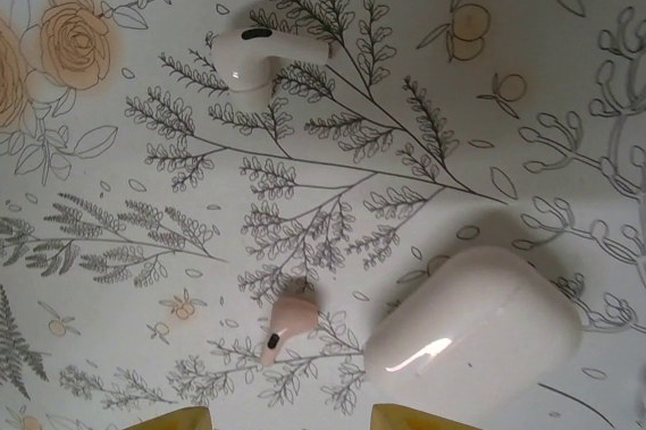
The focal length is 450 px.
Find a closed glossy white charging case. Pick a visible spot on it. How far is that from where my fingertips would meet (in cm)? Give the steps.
Where the fingertips would meet: at (291, 424), depth ~ 9.3 cm
Closed glossy white charging case: at (472, 330), depth ~ 12.3 cm
Forward = object depth - fingertip depth = 12.3 - 9.3 = 3.0 cm
Right of the fingertips ~ 5.1 cm
Down from the fingertips ~ -1.5 cm
Total distance = sqrt(forward**2 + right**2 + down**2) = sqrt(3.0**2 + 5.1**2 + (-1.5)**2) = 6.1 cm
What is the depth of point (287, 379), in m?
0.17
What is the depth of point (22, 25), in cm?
14.5
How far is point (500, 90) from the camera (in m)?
0.12
